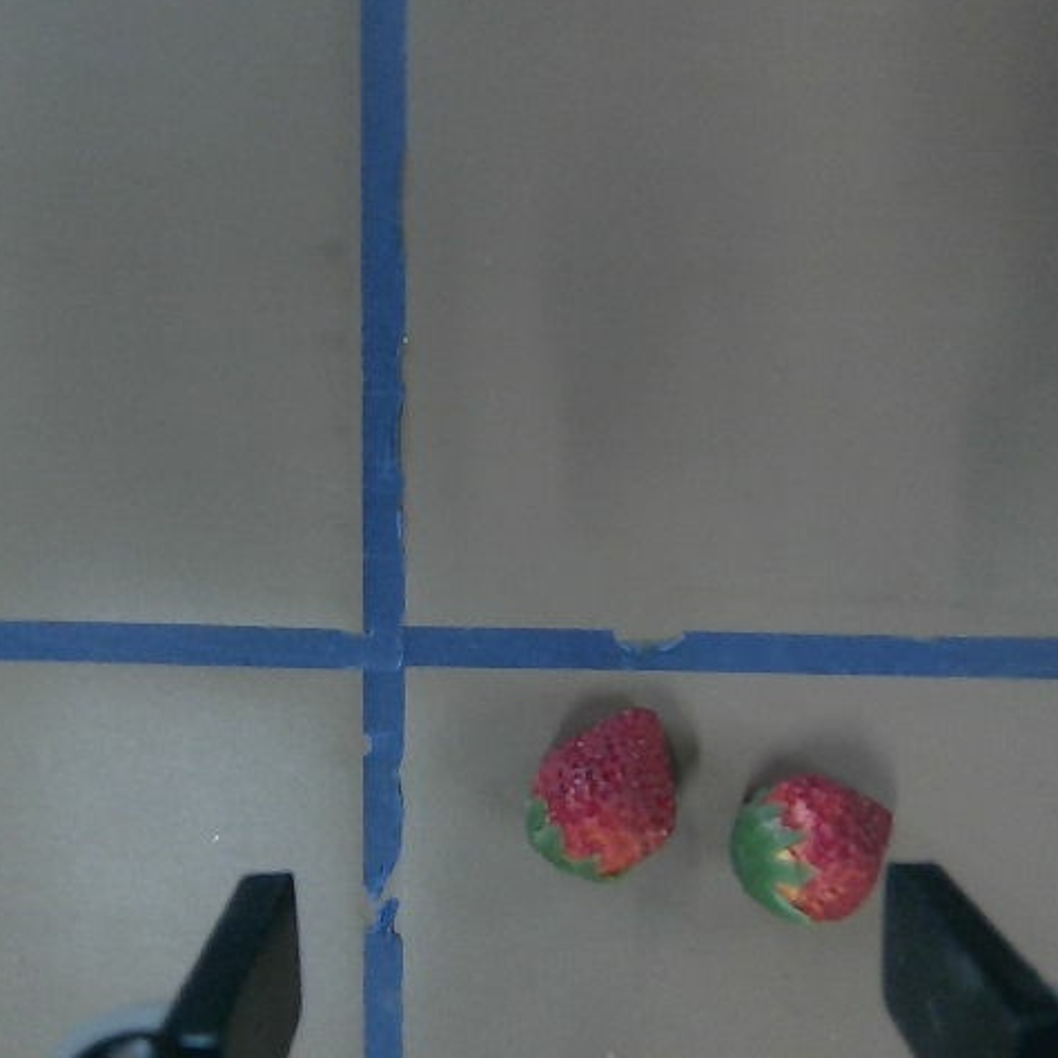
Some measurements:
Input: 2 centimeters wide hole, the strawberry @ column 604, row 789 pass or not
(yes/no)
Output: No.
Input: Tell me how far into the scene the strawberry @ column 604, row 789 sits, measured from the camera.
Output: 220 millimeters.
